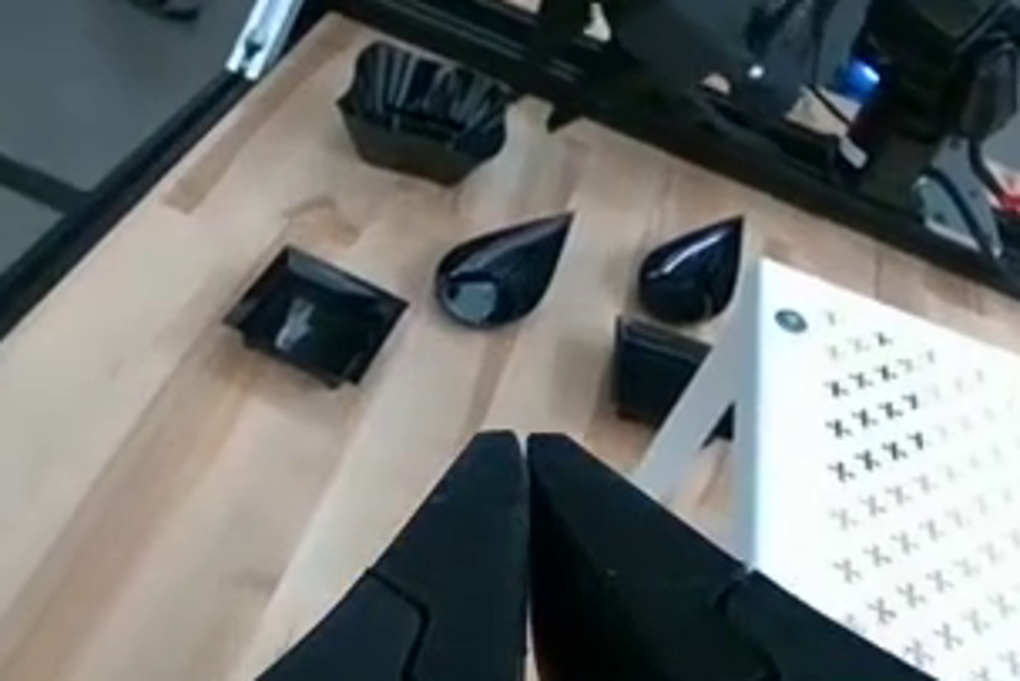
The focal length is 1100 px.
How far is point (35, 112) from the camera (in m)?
1.850
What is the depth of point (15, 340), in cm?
42.5
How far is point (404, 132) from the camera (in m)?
0.571
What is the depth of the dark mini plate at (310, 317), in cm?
46.8
